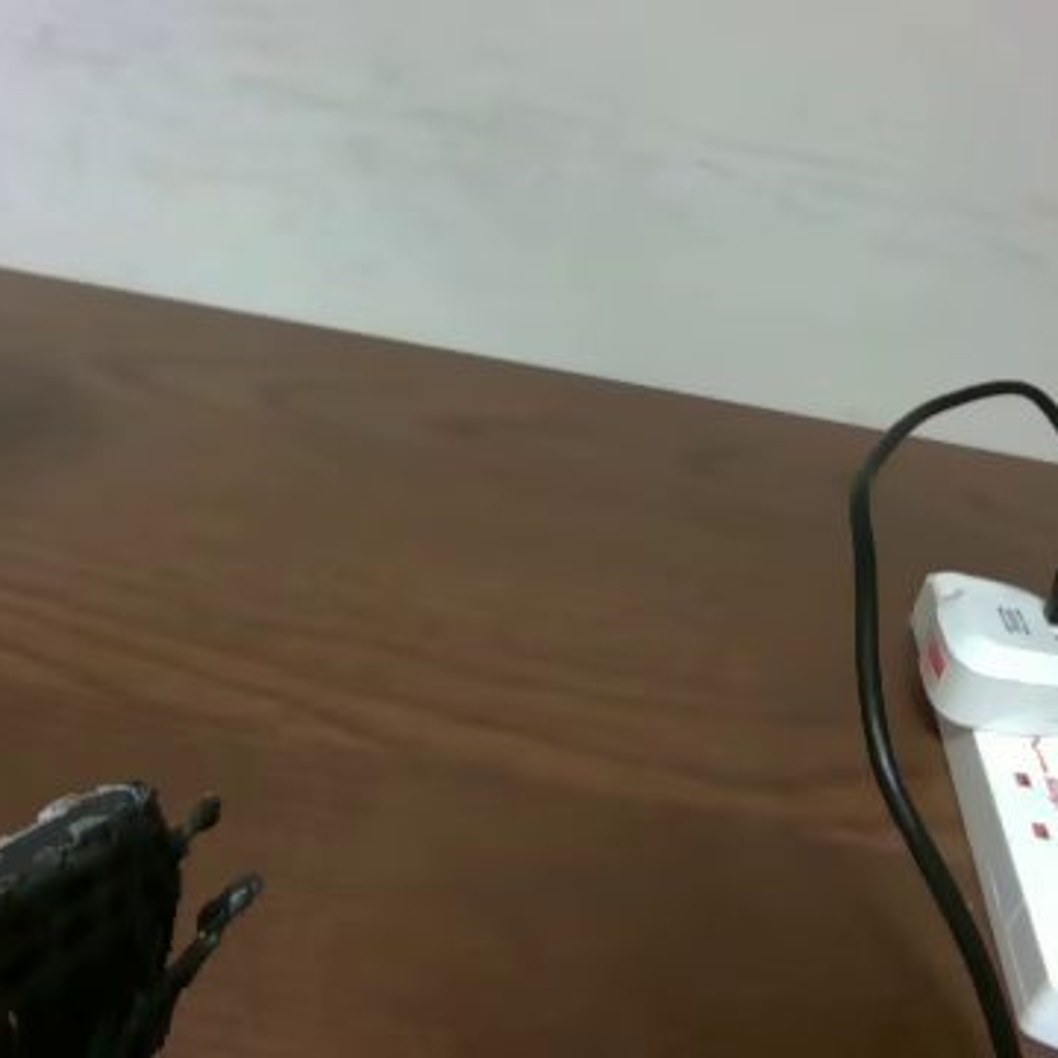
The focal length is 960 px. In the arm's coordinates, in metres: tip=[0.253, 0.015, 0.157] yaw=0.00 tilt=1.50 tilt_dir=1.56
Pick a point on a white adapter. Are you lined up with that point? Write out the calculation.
White adapter: pixel (1027, 680)
Where the gripper would land if lowered vertically: below the picture
Gap right in the picture: about 0.157 m
Gap up in the picture: about 0.209 m
Picture right, in the arm's axes = (cos(yaw), sin(yaw)) = (cos(0.00), sin(0.00)) = (1.000, 0.000)
Picture up, in the arm's axes = (-sin(yaw), cos(yaw)) = (0.000, 1.000)
Move = gap right * picture right + gap up * picture up = 0.157 * (1.000, 0.000) + 0.209 * (0.000, 1.000) = (0.157, 0.209) m
Target = tip + move = (0.253, 0.015) + (0.157, 0.209) = (0.410, 0.224) m
Length of the move = sqrt(0.157^2 + 0.209^2) = 0.261 m
Lined up (within 0.02 m)? 0.261 >= 0.02, so no
